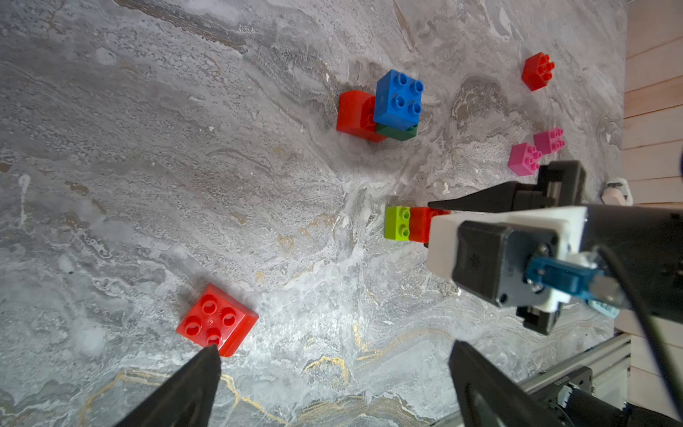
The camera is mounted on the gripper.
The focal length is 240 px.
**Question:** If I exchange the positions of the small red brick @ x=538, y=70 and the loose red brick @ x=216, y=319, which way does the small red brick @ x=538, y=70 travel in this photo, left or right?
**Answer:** left

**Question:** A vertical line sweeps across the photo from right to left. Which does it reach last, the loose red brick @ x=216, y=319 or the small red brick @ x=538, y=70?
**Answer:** the loose red brick

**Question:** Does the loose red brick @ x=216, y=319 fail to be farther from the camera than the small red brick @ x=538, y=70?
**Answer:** yes

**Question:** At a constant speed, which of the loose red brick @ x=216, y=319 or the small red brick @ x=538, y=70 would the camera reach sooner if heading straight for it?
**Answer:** the loose red brick

